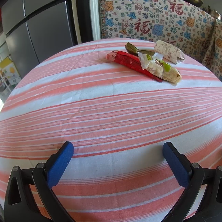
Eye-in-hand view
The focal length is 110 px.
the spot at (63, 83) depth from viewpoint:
19.2 cm.
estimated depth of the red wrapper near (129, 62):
19.8 cm.
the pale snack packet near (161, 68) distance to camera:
16.3 cm.
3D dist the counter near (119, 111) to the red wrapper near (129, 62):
11.6 cm.
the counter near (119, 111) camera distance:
14.6 cm.
